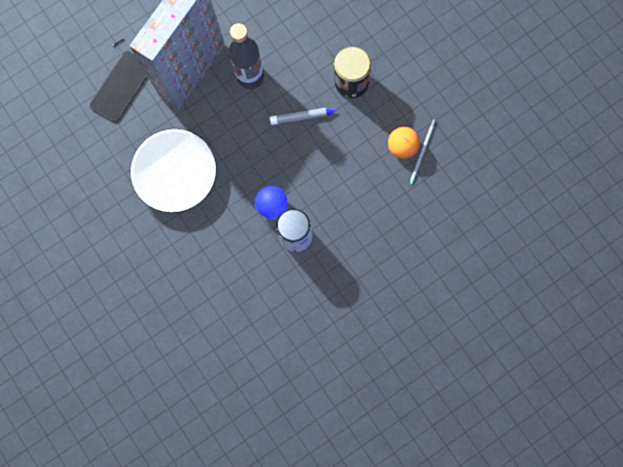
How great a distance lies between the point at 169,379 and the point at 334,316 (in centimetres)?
35.5

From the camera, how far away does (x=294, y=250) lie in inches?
69.16

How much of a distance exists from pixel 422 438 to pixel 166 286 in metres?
0.600

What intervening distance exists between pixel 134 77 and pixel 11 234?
423 mm

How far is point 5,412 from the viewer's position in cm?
173.4

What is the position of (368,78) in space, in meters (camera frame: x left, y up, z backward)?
(-0.117, 0.318, -1.766)

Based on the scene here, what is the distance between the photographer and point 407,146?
175.4 centimetres

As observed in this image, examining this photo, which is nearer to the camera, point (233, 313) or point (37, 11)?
point (233, 313)

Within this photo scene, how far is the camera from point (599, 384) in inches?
67.33

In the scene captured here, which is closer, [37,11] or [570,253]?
[570,253]

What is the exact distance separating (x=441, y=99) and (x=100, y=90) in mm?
728

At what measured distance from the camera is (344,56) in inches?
68.36

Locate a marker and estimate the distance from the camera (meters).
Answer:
(301, 116), 1.812 meters

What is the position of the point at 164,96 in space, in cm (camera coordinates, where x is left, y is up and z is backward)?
(31.1, 28.9, -181.9)

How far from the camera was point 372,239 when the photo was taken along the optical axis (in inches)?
69.97

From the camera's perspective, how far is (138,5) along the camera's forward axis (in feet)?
6.196

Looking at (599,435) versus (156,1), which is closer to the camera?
(599,435)

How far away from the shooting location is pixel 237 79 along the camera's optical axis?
1833 mm
